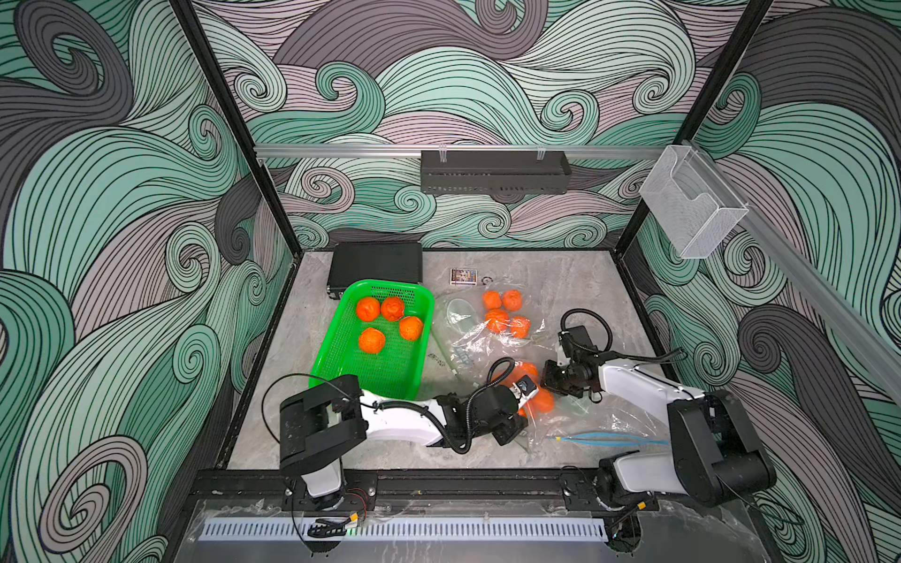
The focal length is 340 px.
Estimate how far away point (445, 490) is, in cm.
76.3
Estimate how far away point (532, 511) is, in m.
0.730
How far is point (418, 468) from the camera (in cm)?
78.3
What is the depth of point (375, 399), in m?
0.488
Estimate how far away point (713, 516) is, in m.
0.711
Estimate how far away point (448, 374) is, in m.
0.932
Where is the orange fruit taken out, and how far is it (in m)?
(368, 308), 0.987 m
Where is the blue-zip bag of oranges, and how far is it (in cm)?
(580, 429), 83.6 cm
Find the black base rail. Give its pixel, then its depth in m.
(359, 488), 0.745 m
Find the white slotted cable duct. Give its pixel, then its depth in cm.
(370, 530), 71.0 cm
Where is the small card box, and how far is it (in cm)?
(459, 277), 113.5 cm
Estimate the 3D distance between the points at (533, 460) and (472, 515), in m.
0.182
